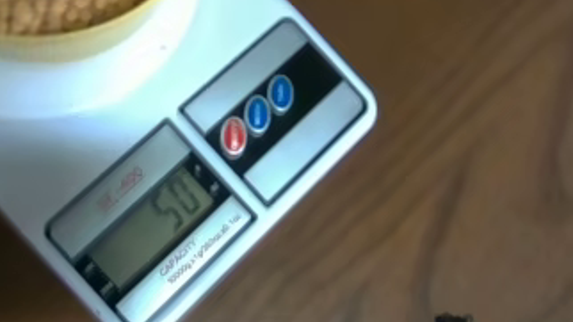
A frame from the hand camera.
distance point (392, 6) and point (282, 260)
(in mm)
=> Around 142 mm.
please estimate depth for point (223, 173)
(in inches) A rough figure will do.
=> Around 9 in.
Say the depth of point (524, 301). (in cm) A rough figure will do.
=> Around 28 cm.
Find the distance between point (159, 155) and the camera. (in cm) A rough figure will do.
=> Around 23 cm.
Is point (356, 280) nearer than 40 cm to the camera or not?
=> Yes.
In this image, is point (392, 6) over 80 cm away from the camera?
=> No.
